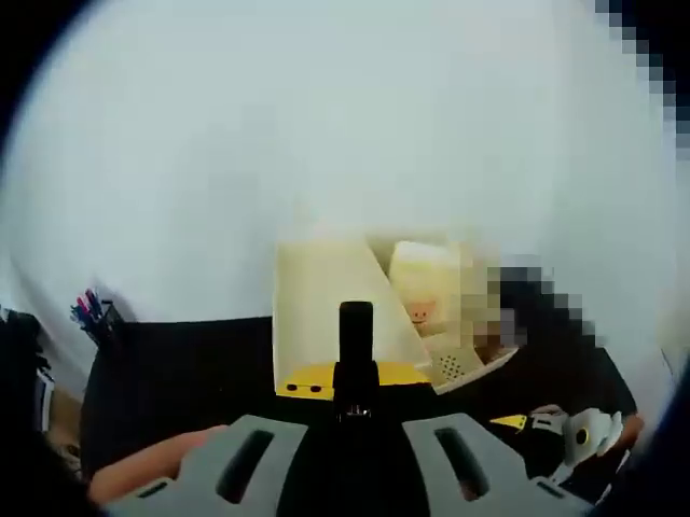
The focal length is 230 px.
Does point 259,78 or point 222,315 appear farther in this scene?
point 222,315

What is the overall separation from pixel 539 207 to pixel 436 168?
387mm

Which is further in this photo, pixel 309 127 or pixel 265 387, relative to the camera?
pixel 265 387

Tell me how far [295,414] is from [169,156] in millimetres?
311

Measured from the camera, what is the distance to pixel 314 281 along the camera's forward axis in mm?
268

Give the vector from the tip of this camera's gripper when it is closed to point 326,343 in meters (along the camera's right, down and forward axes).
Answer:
(-0.019, 0.026, 0.074)

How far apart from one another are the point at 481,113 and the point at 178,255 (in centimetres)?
53.0

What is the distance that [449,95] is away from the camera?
24.6cm

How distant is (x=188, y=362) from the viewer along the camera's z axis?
28.1 cm

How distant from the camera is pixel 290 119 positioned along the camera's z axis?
8.93 inches

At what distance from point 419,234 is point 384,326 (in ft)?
0.69

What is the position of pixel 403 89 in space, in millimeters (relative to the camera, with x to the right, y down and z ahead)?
(70, -221, 233)

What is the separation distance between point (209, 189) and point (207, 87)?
13.4 centimetres

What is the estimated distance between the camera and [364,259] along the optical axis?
0.993ft

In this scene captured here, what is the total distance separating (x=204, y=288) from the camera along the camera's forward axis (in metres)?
0.33

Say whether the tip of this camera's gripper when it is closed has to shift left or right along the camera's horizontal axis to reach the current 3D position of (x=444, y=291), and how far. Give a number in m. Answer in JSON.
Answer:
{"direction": "right", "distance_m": 0.140}

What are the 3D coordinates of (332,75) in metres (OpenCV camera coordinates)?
(-0.021, -0.217, 0.207)

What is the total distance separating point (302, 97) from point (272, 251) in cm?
21.5

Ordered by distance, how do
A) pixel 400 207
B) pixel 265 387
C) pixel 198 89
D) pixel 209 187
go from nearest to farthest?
pixel 198 89, pixel 209 187, pixel 265 387, pixel 400 207

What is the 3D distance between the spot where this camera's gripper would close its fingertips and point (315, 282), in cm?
14.9

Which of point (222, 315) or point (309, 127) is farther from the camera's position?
point (222, 315)

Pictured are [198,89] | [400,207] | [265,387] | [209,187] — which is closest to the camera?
[198,89]

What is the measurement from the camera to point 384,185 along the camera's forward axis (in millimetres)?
308

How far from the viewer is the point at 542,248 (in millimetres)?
506

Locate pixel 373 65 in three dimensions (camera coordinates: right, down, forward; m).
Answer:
(0.029, -0.240, 0.207)

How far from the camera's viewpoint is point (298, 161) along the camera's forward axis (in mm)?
259

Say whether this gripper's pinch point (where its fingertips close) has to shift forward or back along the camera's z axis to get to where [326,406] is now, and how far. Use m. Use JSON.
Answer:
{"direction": "back", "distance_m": 0.055}
